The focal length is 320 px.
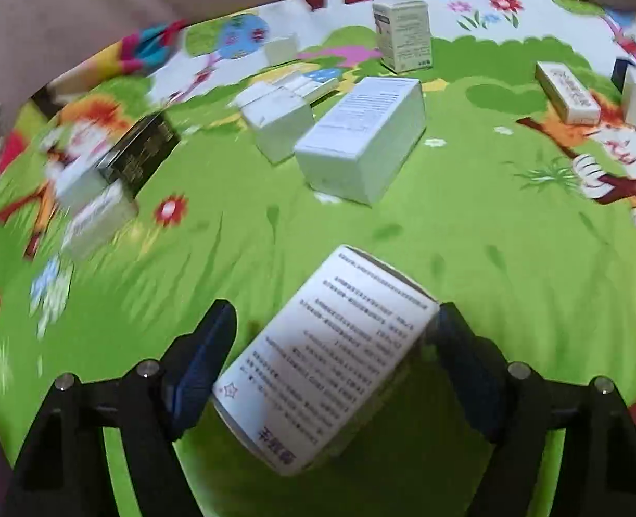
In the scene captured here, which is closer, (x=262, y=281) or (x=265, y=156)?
(x=262, y=281)

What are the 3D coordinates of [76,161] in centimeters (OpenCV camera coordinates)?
(-29.2, -10.4, 28.9)

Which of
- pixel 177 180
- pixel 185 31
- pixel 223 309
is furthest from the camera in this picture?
pixel 185 31

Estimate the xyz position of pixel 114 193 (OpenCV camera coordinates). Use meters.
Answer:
(-0.167, -0.047, 0.219)

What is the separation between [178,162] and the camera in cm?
26.4

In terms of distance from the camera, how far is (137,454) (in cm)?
5.0

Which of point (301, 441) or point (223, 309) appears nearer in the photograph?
point (301, 441)

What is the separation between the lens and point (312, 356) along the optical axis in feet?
0.316

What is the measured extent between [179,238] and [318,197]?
0.097m

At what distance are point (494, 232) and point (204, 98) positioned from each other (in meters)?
0.371

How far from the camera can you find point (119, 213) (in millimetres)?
222

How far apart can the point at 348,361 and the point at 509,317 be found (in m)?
0.072

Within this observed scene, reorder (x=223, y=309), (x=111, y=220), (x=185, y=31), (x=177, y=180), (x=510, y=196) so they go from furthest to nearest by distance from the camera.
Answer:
(x=185, y=31) > (x=177, y=180) > (x=111, y=220) > (x=510, y=196) > (x=223, y=309)

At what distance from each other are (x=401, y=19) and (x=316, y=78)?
0.364 feet

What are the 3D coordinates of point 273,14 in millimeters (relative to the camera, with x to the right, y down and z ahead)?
(-73, -360, 373)

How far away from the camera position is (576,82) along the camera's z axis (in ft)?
0.531

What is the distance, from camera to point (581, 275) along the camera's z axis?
0.110 m

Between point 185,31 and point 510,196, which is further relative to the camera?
point 185,31

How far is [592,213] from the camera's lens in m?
0.123

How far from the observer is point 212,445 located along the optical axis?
117 millimetres

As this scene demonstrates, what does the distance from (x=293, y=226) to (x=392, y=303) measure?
0.302ft

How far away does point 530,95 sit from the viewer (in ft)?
0.622

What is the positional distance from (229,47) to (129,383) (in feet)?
1.704
